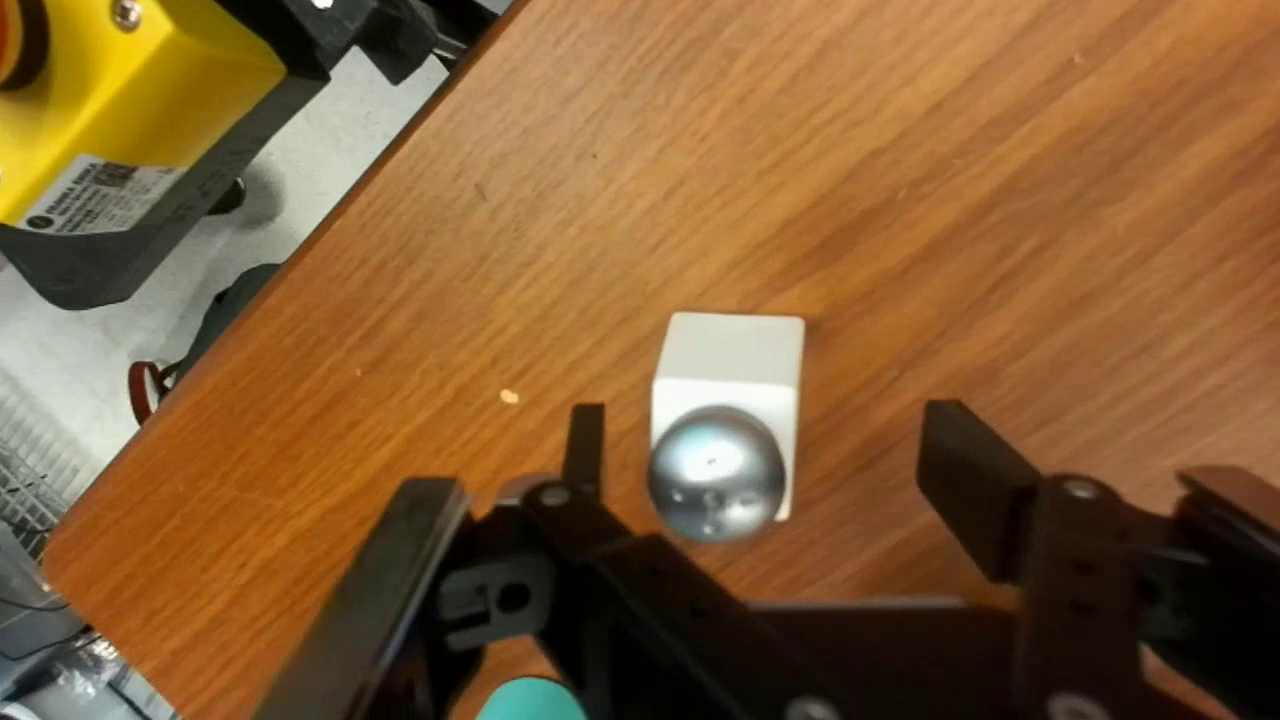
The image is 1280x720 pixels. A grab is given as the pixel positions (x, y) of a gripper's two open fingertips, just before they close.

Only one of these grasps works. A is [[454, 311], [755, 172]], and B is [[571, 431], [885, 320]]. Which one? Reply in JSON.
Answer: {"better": "B", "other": "misses"}

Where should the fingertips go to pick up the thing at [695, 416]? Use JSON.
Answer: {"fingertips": [[604, 398], [847, 439]]}

